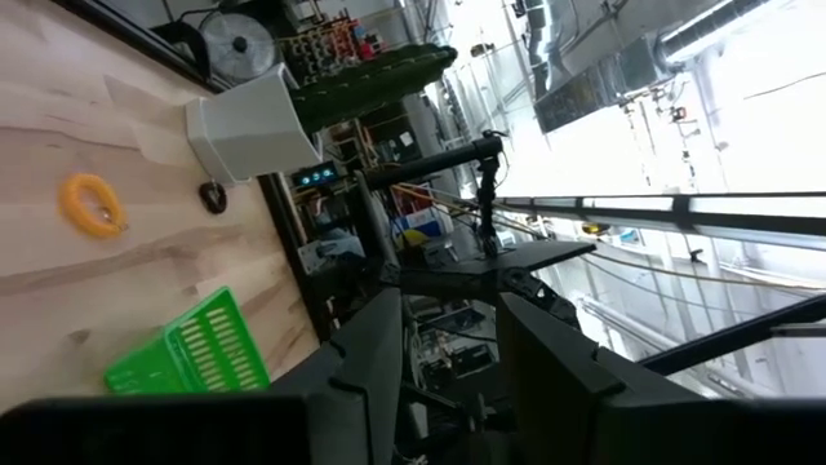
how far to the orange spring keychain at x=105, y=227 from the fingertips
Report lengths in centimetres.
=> around 35.1 centimetres
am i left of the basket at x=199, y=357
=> no
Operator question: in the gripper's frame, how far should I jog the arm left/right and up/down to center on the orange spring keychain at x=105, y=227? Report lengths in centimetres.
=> left 26.6 centimetres, down 5.4 centimetres
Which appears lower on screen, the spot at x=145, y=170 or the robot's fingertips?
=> the robot's fingertips
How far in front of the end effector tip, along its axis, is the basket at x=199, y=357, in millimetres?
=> around 221 millimetres
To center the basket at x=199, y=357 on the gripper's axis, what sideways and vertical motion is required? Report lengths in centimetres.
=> left 20.9 centimetres, down 17.7 centimetres
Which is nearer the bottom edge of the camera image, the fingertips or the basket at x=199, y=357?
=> the basket at x=199, y=357
